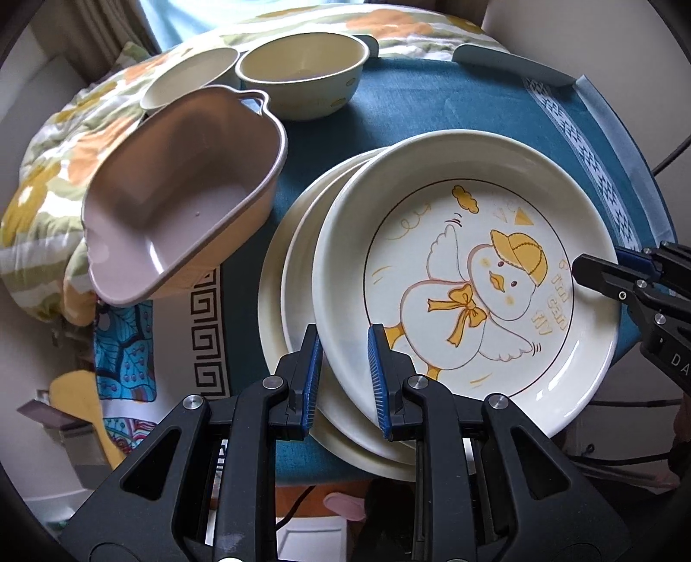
1. What distance separates the duck plate at [467, 276] from the camera? Reply in plain English.
That's 0.143 meters.
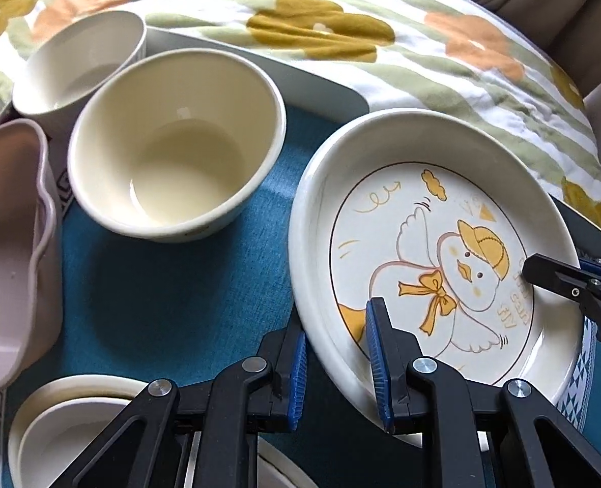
2. What distance separates the blue patterned mat at [146, 302] from the camera? Reply in plain English.
That's 0.151 meters.
